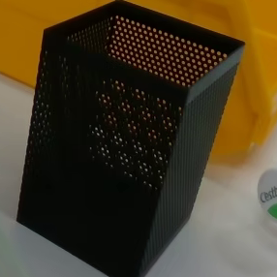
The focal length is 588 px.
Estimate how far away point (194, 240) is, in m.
0.32
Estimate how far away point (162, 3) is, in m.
0.35
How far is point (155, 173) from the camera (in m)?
0.25
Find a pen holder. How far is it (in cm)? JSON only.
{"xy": [126, 144], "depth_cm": 25.3}
